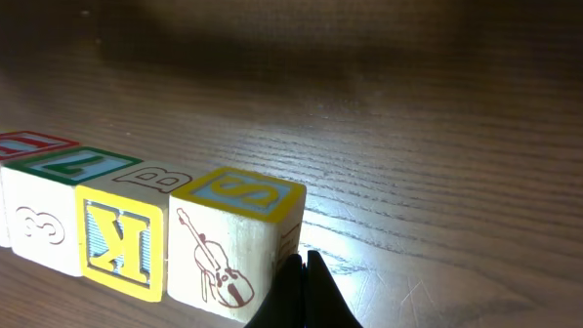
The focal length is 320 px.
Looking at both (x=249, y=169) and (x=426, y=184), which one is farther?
(x=249, y=169)

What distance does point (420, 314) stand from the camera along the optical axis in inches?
7.05

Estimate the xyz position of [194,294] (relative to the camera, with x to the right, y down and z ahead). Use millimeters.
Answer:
(-26, 35, 85)

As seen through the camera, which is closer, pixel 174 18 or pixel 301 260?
pixel 301 260

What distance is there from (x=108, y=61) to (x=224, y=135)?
0.087 metres

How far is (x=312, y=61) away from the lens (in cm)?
16.0

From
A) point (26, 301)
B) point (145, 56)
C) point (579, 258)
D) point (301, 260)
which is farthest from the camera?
point (26, 301)

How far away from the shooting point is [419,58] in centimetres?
14.7

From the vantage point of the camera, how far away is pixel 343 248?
0.182m

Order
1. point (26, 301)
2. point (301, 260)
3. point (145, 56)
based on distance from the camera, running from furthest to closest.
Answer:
point (26, 301) > point (145, 56) > point (301, 260)

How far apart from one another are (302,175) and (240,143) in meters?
0.040

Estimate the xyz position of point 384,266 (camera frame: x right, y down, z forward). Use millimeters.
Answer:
(52, 58, 178)

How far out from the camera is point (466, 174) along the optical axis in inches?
6.05

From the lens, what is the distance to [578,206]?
0.471 feet

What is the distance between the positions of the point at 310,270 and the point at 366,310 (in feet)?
0.432

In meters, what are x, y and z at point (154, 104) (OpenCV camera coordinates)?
(-0.083, -0.036, 0.192)

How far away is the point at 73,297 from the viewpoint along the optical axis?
0.261 m

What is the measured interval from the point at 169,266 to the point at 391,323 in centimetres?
15.1

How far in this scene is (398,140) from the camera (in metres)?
0.158

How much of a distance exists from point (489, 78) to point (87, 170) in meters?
0.165

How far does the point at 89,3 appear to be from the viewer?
0.615ft

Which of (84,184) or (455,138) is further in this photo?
(455,138)

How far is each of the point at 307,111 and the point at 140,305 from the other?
0.196 m
